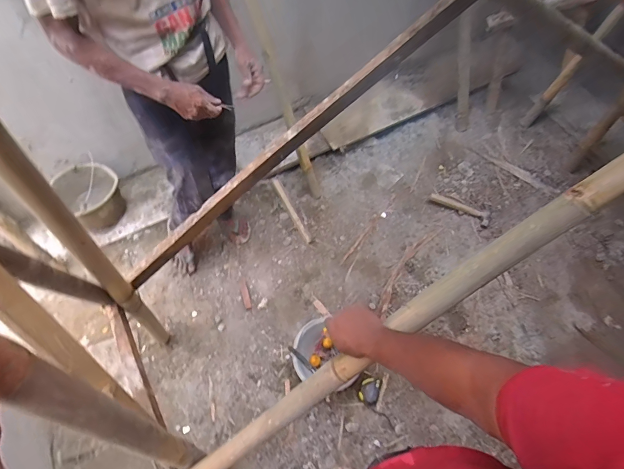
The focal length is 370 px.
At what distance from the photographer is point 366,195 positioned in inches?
73.67

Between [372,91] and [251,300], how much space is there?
119.5 cm

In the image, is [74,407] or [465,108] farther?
[465,108]

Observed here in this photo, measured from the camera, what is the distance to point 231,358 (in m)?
1.48

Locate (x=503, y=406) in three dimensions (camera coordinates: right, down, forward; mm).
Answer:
(185, 166, 360)

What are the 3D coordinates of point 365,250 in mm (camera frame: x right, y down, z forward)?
(246, 74, 1721)

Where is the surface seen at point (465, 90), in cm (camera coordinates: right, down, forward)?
(75.6, -71.1, 184.3)

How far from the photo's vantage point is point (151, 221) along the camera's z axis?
176.5 centimetres

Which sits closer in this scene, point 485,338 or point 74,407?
point 74,407

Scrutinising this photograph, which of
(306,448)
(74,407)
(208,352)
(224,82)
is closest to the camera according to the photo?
(74,407)

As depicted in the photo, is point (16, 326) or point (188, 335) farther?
point (188, 335)

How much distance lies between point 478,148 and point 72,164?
1.98 m

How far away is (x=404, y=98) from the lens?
6.493 ft

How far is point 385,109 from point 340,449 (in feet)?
5.21

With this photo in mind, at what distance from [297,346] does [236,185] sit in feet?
2.27

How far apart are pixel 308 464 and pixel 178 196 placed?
3.354ft

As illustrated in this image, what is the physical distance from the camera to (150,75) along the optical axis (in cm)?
94.3

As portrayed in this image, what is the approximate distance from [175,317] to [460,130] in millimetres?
1696

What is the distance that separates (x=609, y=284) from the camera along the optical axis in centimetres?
163.2

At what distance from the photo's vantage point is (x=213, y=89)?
1.19 metres

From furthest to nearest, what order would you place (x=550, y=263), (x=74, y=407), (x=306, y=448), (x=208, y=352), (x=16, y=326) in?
(x=550, y=263) → (x=208, y=352) → (x=306, y=448) → (x=16, y=326) → (x=74, y=407)

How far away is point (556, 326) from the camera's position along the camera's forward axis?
1.50m

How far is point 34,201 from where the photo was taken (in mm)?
678
